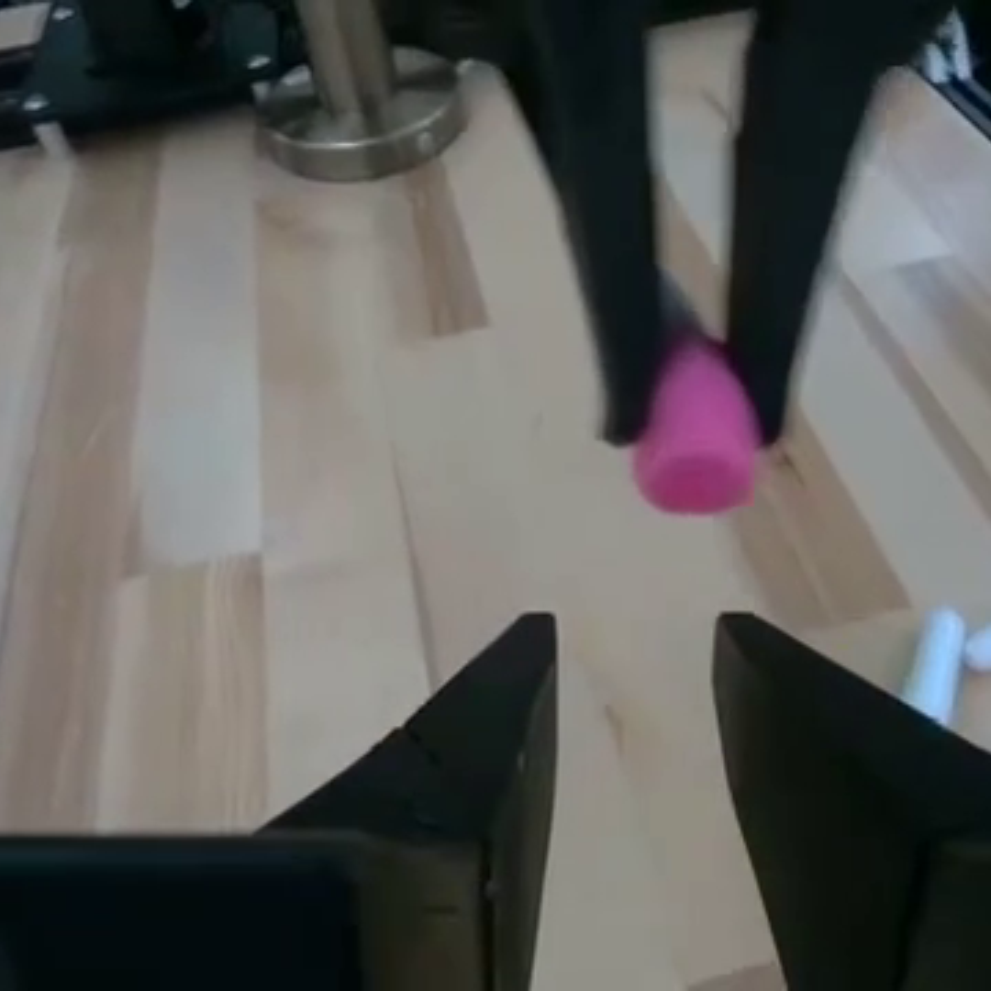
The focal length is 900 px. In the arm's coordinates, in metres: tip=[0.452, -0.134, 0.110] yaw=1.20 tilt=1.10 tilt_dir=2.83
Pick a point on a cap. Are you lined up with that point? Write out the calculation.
Cap: pixel (695, 452)
Where the gripper would land if lowered vertically: (679, 947)
Gap right in the picture ≈ 0.008 m
Gap up in the picture ≈ 0.011 m
Picture right, in the arm's axes = (cos(yaw), sin(yaw)) = (cos(1.20), sin(1.20)) = (0.362, 0.932)
Picture up, in the arm's axes = (-sin(yaw), cos(yaw)) = (-0.932, 0.362)
Move = gap right × picture right + gap up × picture up = 0.008 × (0.362, 0.932) + 0.011 × (-0.932, 0.362) = (-0.007, 0.011) m
Target = tip + move = (0.452, -0.134) + (-0.007, 0.011) = (0.445, -0.123) m
Length of the move = √((-0.007)² + 0.011²) = 0.013 m
Lined up (within 0.02 m)? 0.013 < 0.02, so yes
